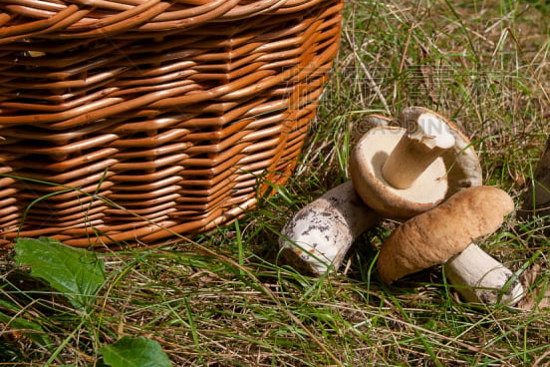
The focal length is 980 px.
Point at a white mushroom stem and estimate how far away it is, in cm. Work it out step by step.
Position in the image: (326, 230)
Endpoints: (290, 262), (360, 198)
Size in pixels = √((360 − 290)² + (262 − 198)²) = 95 px
Physical size ≈ 5.6 cm
Depth = focal length × physical size / size in pixels = 980 × 5.6 / 95 = 57.8 cm
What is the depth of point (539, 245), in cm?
63.3
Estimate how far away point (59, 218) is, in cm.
56.7
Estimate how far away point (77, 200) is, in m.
0.558
